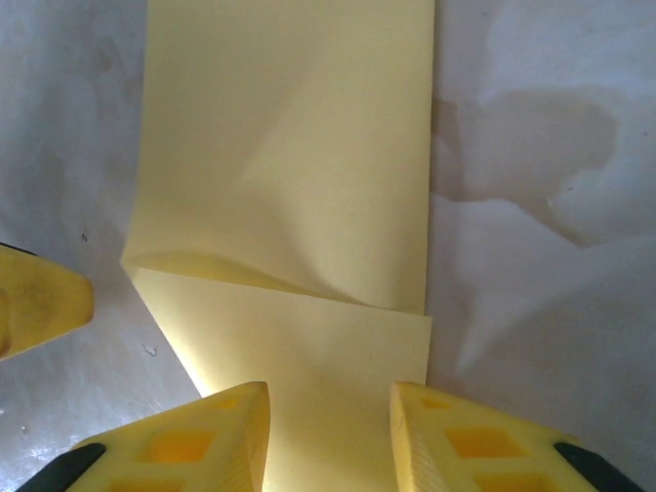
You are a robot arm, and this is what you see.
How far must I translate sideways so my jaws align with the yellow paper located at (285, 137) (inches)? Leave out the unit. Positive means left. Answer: +0.5
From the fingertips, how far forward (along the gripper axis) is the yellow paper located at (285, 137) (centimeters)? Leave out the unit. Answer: 4.3
